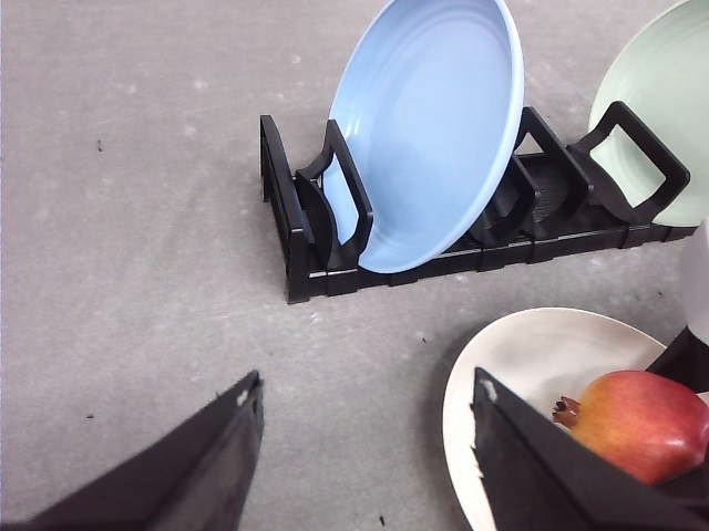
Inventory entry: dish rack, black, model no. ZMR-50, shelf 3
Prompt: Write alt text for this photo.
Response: A black rack holds a blue plate and a pale green plate, with a red fruit on a cream plate nearby.

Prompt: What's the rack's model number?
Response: ZMR-50

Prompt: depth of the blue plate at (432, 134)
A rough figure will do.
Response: 36 cm.

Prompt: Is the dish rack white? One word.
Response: Black

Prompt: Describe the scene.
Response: A black rack with a light blue plate and a pale green plate stands on a grey surface. In front of it, a red pomegranate sits over a cream plate at the lower right. Dark gripper fingers reach in from the bottom edge.

